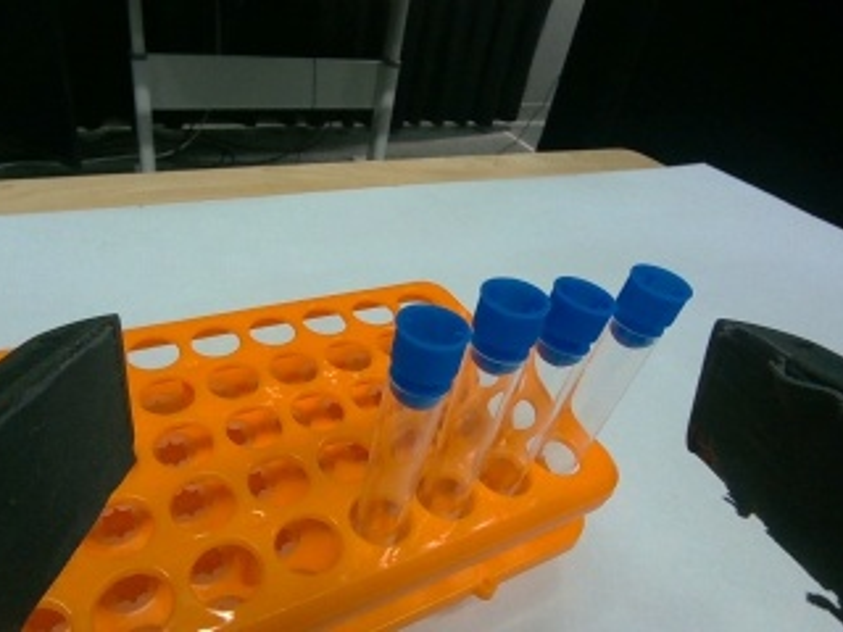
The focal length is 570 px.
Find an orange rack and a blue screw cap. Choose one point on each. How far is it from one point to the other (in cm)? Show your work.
Orange rack: pixel (222, 549), depth ≈ 15.1 cm
Blue screw cap: pixel (583, 309), depth ≈ 14.0 cm
Difference in the image plane ≈ 11.1 cm
Depth difference = 15.1 - 14.0 = 1.1 cm
Distance = sqrt(difference in the image plane^2 + depth difference^2) = sqrt(11.1^2 + 1.1^2) = 11.2 cm
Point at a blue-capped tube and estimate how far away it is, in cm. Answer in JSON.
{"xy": [512, 309], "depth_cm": 13.4}
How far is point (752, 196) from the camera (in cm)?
57.6
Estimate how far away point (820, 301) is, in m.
0.413
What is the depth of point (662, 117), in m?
1.229
